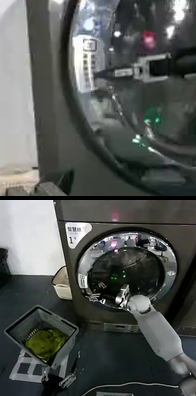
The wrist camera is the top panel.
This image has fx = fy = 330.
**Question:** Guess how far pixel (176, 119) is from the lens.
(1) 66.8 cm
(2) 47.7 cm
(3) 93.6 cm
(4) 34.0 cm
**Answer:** (1)

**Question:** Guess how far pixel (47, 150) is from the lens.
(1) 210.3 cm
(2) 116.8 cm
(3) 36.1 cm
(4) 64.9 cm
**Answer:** (4)

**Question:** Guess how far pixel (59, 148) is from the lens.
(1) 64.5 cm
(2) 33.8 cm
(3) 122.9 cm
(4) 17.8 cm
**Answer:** (1)

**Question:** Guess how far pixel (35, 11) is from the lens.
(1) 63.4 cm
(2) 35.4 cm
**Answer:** (1)

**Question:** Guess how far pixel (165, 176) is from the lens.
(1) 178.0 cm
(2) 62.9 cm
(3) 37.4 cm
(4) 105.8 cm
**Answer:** (2)

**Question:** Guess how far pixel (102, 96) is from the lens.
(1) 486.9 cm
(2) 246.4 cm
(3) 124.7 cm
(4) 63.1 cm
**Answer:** (4)

